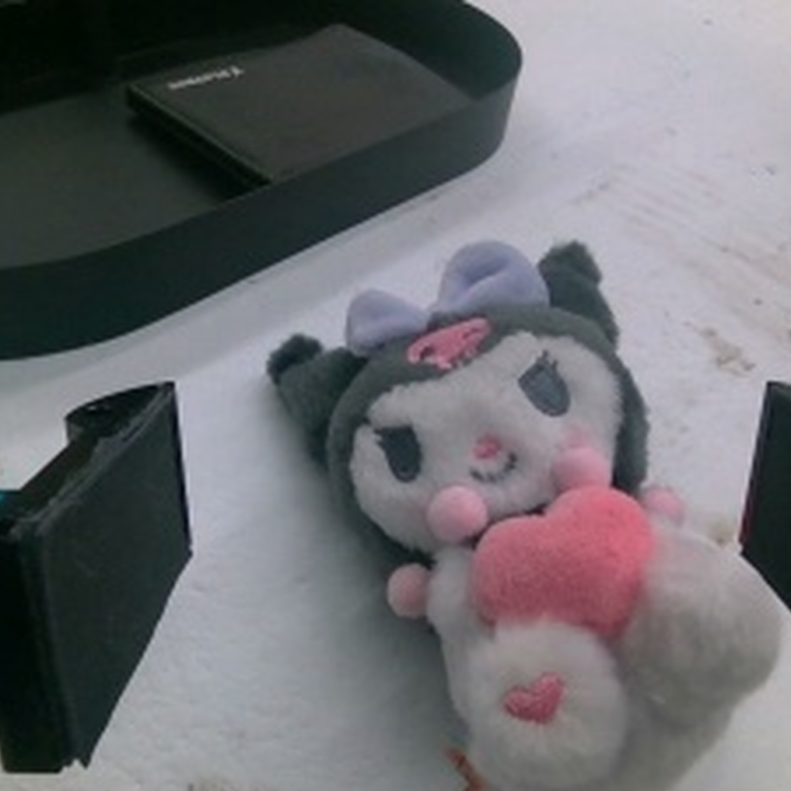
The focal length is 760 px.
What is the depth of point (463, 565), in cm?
13.0
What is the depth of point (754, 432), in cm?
22.2
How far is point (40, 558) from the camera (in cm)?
6.7
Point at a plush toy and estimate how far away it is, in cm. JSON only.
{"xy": [512, 526], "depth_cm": 12.6}
